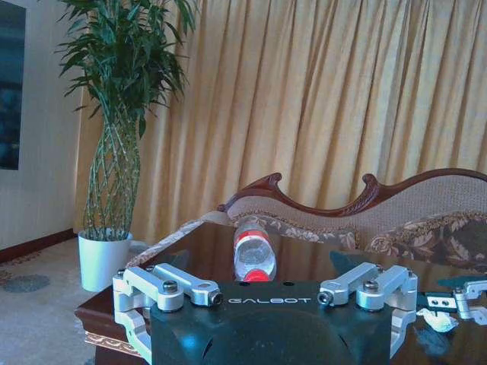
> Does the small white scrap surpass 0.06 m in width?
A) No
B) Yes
A)
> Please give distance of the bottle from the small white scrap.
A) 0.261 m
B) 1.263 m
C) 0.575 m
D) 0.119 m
A)
